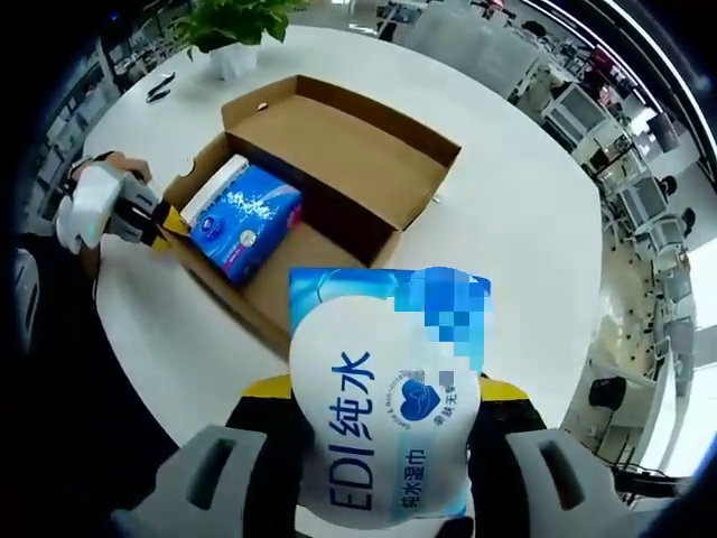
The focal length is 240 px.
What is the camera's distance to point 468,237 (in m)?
0.35

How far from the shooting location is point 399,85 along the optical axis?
459mm

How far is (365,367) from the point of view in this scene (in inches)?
3.09

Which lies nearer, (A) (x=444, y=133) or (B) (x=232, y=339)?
(B) (x=232, y=339)

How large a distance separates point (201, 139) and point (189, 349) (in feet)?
1.36

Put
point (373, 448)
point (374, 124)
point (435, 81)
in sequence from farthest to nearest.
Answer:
1. point (435, 81)
2. point (374, 124)
3. point (373, 448)

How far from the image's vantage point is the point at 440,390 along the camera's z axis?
77 mm

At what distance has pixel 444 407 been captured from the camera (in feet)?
0.25

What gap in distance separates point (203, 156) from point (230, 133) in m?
0.05

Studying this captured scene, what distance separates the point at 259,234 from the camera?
0.25m

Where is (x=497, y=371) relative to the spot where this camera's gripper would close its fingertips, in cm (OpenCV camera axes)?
(17.4, 9.2, 17.4)

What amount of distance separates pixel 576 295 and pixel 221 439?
1.884ft

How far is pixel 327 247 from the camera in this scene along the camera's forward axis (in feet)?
1.02

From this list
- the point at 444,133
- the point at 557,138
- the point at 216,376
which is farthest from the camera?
the point at 557,138

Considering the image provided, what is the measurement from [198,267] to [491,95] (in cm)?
87.4

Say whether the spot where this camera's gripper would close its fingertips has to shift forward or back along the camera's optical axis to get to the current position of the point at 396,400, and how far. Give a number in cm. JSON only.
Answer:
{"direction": "back", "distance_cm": 5.2}

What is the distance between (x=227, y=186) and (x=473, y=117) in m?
0.57

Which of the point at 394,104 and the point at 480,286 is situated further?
the point at 394,104

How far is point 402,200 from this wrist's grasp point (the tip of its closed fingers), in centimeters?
18.7

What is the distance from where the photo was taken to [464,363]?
0.08 m

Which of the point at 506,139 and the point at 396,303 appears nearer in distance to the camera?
the point at 396,303

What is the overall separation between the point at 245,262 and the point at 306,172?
0.409 ft

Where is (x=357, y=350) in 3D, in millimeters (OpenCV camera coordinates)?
(-6, 27, 79)

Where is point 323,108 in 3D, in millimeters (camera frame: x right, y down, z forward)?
(-82, -260, 299)

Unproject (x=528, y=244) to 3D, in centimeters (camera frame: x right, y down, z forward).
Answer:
(28.5, -5.4, 37.4)

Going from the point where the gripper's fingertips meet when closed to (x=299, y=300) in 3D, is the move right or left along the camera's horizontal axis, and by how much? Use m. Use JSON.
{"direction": "left", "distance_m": 0.041}

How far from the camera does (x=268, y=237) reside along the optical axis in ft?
0.86
